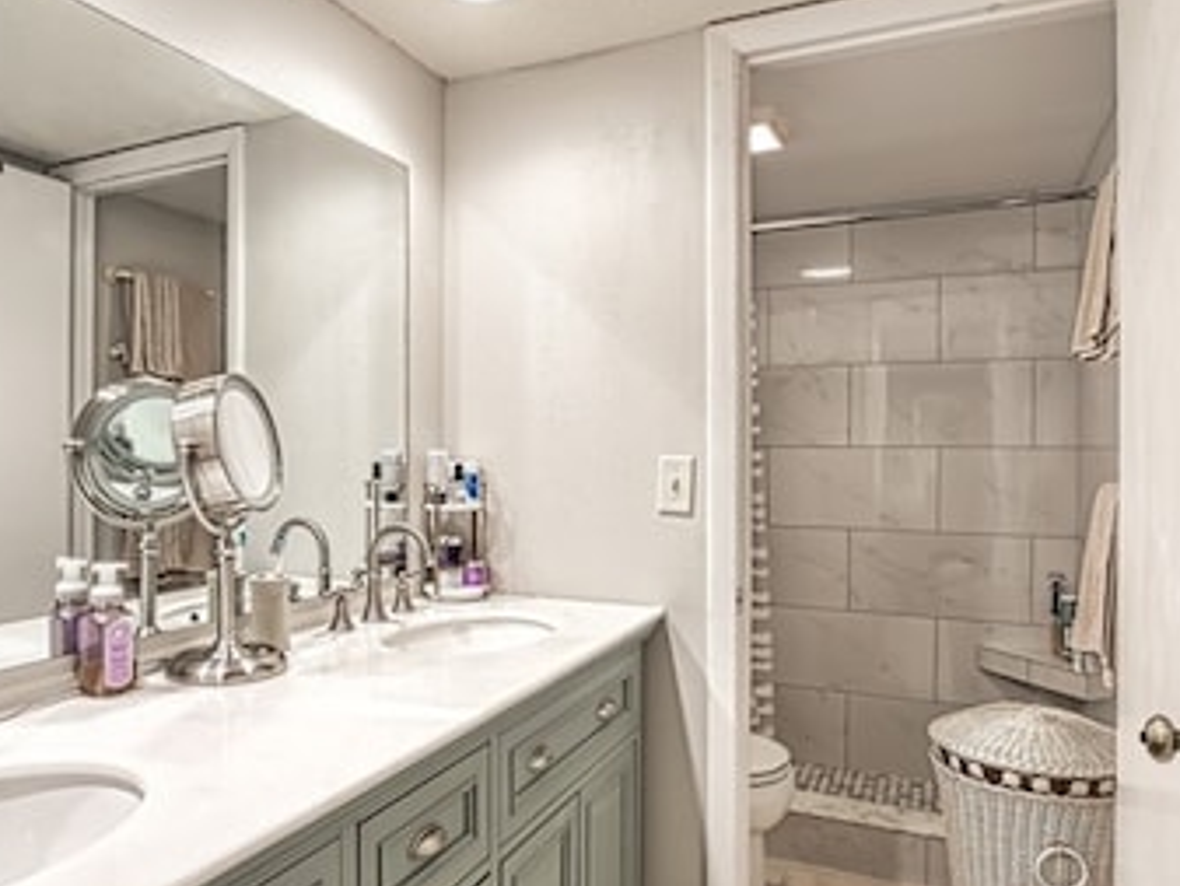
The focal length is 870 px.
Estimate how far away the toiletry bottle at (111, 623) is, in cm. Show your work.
Endpoints: (108, 565), (106, 696)
Physical span ≈ 19.0 cm
Span in the image = √((108 − 106)² + (696 − 565)²) = 131 px
Distance from the camera = focal length × physical span / span in the image = 870 × 19.0 / 131 = 126.2 cm
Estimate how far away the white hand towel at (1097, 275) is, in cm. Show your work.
Endpoints: (1108, 169), (1092, 360)
Physical span ≈ 38.6 cm
Span in the image = √((1108 − 1092)² + (360 − 169)²) = 192 px
Distance from the camera = focal length × physical span / span in the image = 870 × 38.6 / 192 = 174.9 cm
